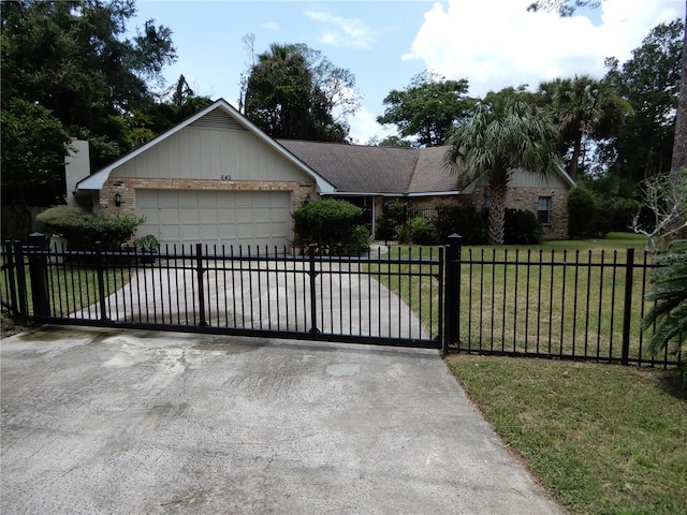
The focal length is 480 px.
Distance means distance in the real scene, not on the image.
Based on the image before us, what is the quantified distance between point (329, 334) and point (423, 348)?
3.88 feet

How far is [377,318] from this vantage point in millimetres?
7426

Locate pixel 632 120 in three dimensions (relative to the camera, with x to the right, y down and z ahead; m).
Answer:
(21.78, -10.31, 36.12)

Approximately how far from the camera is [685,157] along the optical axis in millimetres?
8805

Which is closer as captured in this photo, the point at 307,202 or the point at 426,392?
the point at 426,392

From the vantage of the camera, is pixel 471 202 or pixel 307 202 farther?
pixel 471 202

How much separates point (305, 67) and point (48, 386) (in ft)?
118

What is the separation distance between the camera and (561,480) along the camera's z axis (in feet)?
10.1

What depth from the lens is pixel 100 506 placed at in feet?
9.41

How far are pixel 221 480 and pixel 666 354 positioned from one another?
4519 millimetres

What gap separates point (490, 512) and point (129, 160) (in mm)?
14538

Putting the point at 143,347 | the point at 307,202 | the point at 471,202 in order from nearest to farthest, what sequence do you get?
the point at 143,347 < the point at 307,202 < the point at 471,202

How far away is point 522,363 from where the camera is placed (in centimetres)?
529

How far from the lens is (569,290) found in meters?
9.79

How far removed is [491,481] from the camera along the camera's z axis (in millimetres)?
3119

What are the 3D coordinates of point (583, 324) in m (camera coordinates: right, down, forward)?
(3.58, 1.00, 7.16)

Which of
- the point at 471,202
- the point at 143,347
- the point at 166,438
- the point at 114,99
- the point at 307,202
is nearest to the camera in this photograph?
the point at 166,438

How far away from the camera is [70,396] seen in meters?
4.52

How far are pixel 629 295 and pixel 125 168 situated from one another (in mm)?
13989

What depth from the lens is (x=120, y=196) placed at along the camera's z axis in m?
14.5

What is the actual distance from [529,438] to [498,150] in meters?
15.5

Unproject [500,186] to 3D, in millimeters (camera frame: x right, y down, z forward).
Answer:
(6151, -2792, 18766)

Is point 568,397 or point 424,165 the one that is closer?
point 568,397
